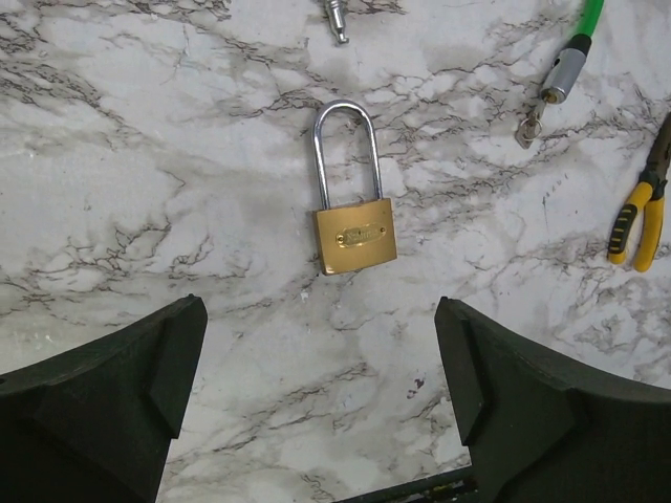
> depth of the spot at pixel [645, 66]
About 39.0cm.
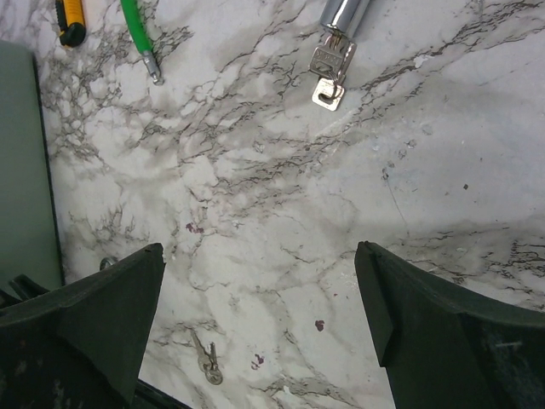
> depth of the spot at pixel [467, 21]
About 16.6cm.
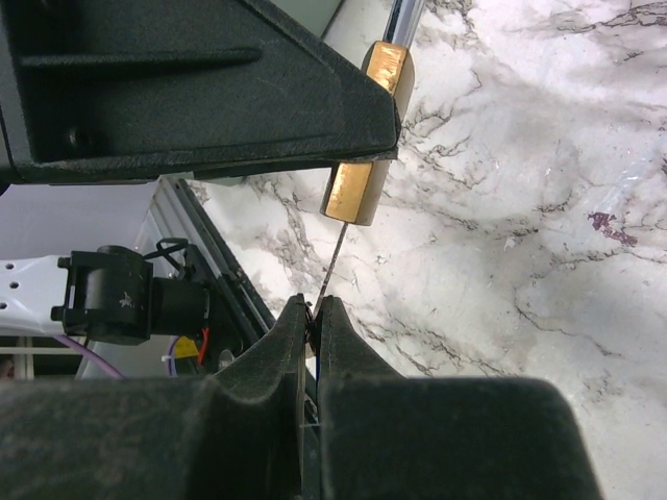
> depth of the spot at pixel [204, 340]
About 45.5cm.
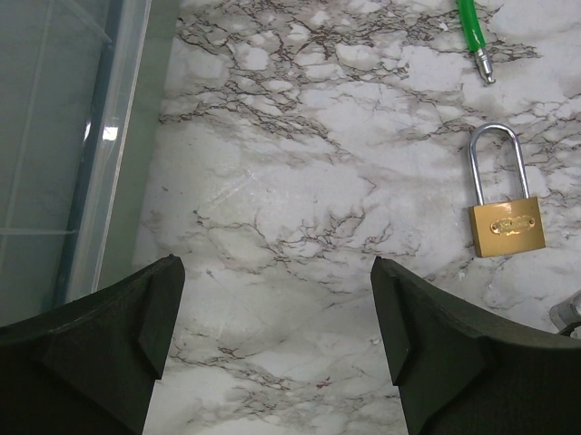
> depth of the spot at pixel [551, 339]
About 6.9cm.
